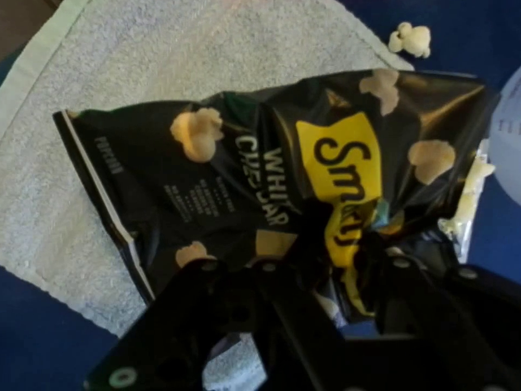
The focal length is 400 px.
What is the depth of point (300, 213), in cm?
13.8
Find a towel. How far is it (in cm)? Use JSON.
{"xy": [119, 53], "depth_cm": 21.8}
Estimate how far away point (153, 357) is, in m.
0.09
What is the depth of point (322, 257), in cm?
13.5
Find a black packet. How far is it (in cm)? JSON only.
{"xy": [307, 174], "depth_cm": 13.2}
